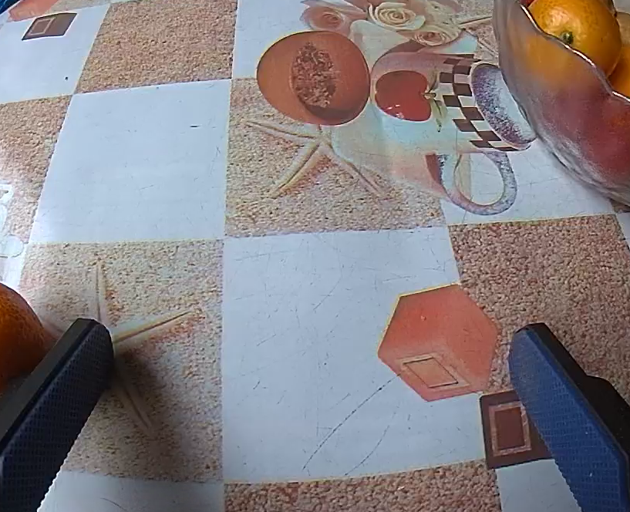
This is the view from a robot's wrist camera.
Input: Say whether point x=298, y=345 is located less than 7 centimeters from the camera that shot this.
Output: No
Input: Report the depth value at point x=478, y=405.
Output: Close to 11.0 centimeters.
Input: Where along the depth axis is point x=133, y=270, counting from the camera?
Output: 12.6 centimeters, roughly.
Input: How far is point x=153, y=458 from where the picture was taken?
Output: 10.3 centimeters or so.
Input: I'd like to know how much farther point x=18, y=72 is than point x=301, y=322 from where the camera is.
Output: Roughly 4.6 centimeters farther from the camera.
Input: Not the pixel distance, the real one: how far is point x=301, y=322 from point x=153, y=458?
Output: roughly 5.1 centimeters
